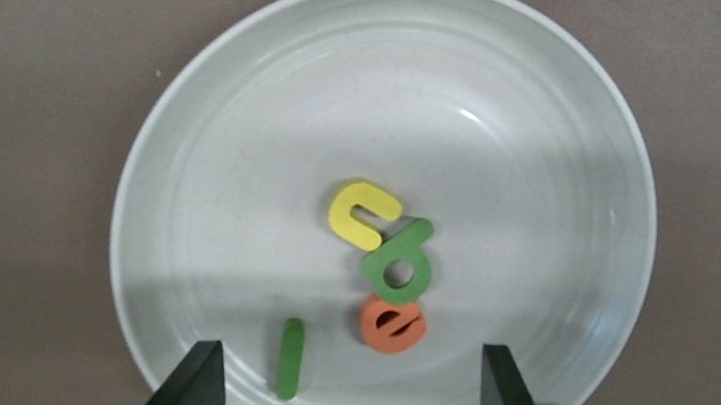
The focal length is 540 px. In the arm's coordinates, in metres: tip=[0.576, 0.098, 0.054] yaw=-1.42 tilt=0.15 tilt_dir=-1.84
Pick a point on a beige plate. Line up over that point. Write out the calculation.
Beige plate: pixel (514, 125)
Where the gripper would land: (345, 293)
Offset right in the image ~ 0.068 m
Offset up in the image ~ 0.067 m
Image right, in the arm's axes = (cos(yaw), sin(yaw)) = (cos(-1.42), sin(-1.42)) = (0.150, -0.989)
Image up, in the arm's axes = (-sin(yaw), cos(yaw)) = (0.989, 0.150)
Move = offset right * image right + offset up * image up = 0.068 * (0.150, -0.989) + 0.067 * (0.989, 0.150) = (0.076, -0.057) m
Target = tip + move = (0.576, 0.098) + (0.076, -0.057) = (0.652, 0.041) m
Distance to move = sqrt(0.076**2 + (-0.057)**2) = 0.095 m
Lined up before moving (within 0.02 m)? 0.095 >= 0.02, so no
